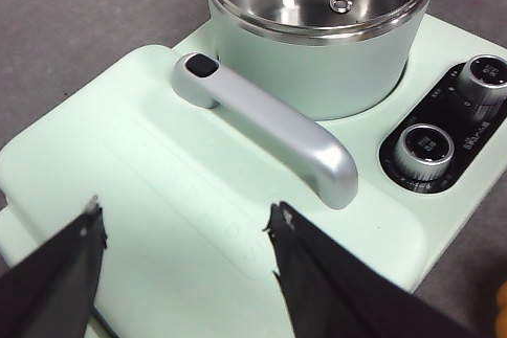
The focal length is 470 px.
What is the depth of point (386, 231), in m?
0.267
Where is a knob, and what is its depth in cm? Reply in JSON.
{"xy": [423, 149], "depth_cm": 30.9}
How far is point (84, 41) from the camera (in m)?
0.532
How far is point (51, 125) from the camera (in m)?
0.349
